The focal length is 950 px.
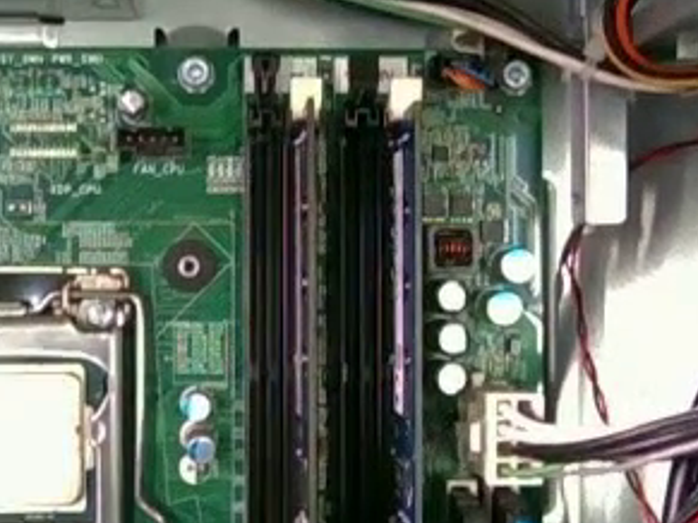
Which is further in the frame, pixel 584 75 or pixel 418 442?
pixel 584 75

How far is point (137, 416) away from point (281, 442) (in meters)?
0.033

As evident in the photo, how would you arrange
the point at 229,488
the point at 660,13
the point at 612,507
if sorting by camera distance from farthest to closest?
the point at 612,507 → the point at 229,488 → the point at 660,13

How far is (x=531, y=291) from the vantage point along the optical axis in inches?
8.63

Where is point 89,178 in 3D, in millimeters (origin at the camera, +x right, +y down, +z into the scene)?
(-59, -19, 211)

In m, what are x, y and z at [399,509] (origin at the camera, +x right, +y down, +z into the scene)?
(0.010, 0.052, 0.201)

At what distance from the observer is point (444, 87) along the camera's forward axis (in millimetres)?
220

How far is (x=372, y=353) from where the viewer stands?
0.684 feet

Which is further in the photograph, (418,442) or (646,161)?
(646,161)

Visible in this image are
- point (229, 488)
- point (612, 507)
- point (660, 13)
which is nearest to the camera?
point (660, 13)

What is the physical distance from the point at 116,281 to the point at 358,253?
54mm

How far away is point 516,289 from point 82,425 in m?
0.101

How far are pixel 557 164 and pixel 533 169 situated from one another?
0.011 metres

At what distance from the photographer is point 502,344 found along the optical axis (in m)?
0.217

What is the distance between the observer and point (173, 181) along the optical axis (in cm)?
21.3

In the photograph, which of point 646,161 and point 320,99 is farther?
point 646,161

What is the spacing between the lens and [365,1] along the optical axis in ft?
0.708

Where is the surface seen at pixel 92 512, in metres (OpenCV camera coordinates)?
(-0.057, 0.055, 0.204)

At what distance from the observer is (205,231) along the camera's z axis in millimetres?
214

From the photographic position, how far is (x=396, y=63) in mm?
219

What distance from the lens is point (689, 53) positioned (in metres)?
0.208

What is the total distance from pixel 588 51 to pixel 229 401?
0.109 m

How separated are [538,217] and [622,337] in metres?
0.040
